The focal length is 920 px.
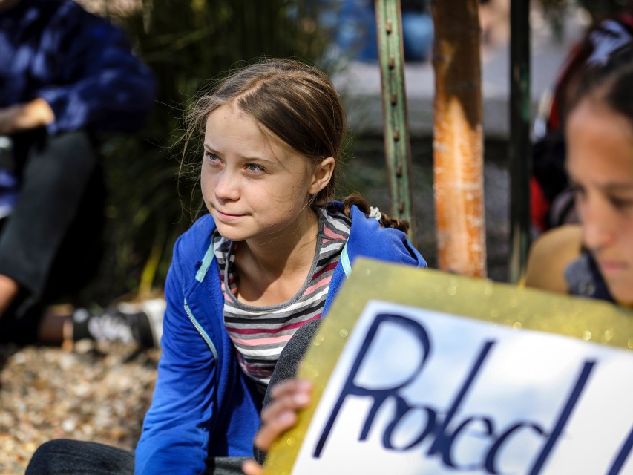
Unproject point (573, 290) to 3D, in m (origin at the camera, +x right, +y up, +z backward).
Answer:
(0.35, -0.07, -1.26)

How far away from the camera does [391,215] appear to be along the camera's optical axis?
2363 millimetres

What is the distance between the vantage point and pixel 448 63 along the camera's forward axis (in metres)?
2.45

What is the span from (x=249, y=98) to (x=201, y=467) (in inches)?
30.0

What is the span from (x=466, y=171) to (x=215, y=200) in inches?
38.2

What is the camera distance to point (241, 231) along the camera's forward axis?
1.75 meters

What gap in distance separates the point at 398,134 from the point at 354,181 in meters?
1.79

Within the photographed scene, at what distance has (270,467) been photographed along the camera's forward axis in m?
1.31

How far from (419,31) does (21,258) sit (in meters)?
5.35

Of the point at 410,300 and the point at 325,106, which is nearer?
the point at 410,300

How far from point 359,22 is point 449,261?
9.50 ft

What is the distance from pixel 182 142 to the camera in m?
4.11

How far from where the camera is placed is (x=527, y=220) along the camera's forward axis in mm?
2894

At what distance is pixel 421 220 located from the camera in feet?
16.0

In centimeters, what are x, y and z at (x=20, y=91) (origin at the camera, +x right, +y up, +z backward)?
(-115, 57, -360)

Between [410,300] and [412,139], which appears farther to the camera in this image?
[412,139]

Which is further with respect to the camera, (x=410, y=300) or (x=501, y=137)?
(x=501, y=137)

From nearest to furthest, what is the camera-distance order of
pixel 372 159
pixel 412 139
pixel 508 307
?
1. pixel 508 307
2. pixel 372 159
3. pixel 412 139

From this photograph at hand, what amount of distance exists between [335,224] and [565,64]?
1.89 meters

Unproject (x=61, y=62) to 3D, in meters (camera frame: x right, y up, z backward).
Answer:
(-1.00, 0.69, -3.63)

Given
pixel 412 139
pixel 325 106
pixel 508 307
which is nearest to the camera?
pixel 508 307

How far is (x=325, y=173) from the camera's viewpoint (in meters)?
1.91

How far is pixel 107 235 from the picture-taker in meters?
4.27
